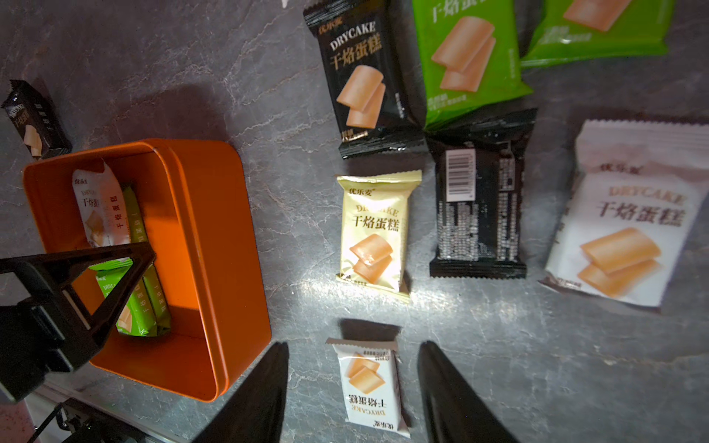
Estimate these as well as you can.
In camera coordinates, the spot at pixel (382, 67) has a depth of 139 millimetres.
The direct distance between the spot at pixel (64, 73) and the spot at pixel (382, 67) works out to 340 millimetres.
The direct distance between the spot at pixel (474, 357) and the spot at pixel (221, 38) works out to 284 millimetres.
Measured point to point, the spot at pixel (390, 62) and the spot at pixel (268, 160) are 110 millimetres apart.
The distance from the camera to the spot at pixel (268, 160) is 195 millimetres.
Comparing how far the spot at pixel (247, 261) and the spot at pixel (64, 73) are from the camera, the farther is the spot at pixel (64, 73).
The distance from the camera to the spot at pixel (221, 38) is 186 millimetres.
